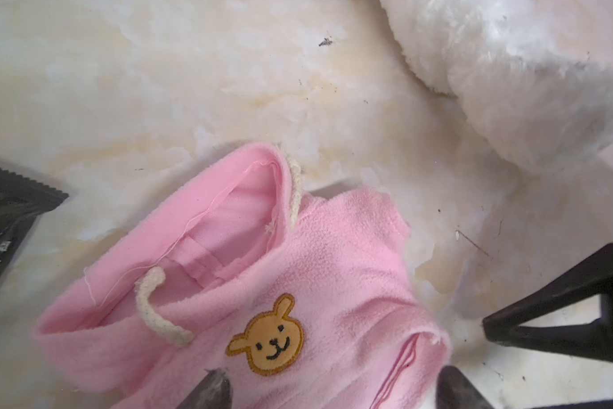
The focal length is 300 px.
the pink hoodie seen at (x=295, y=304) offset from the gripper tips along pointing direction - 0.063 m
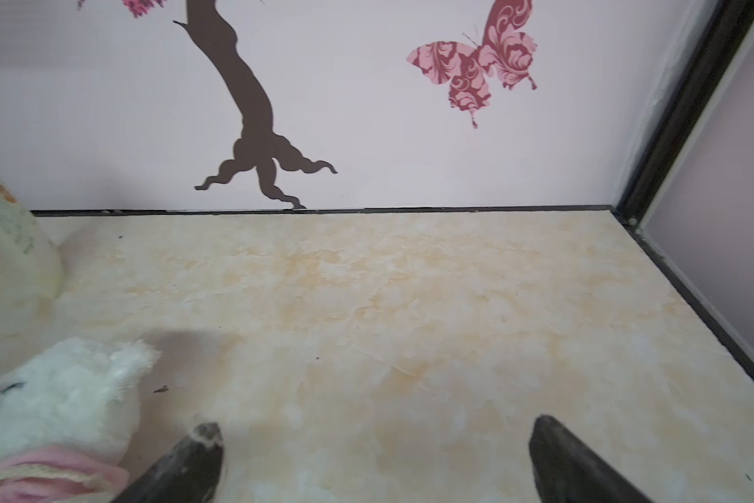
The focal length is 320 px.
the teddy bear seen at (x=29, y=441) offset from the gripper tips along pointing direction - 0.074 m
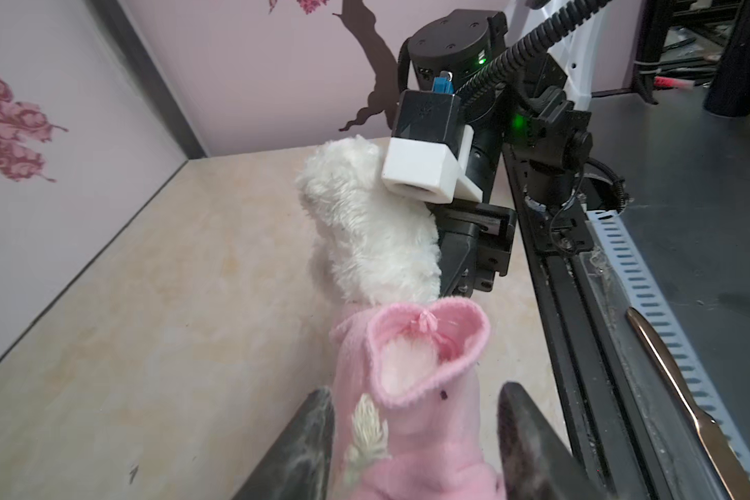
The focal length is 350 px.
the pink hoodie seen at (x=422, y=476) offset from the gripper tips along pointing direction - 0.006 m
